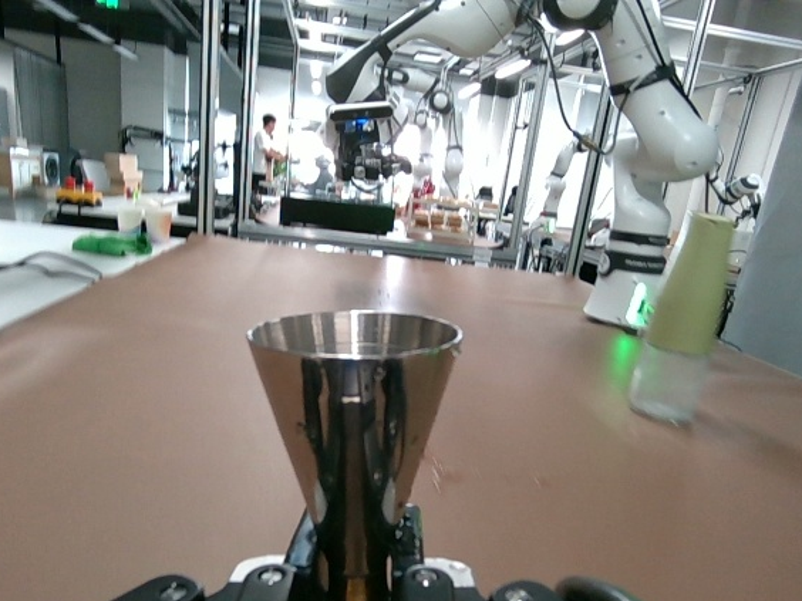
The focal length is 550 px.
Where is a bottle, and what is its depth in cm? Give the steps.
Pixel: (680, 340)
Edge pixels: (657, 417), (716, 217)
Apparent size = √((716 - 657)² + (417 - 217)²) = 209 px
Real size ≈ 23.0 cm
Depth = focal length × real size / apparent size = 550 × 23.0 / 209 = 60.5 cm
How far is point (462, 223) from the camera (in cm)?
260.3
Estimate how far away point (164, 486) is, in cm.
39.3
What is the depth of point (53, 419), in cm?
46.5
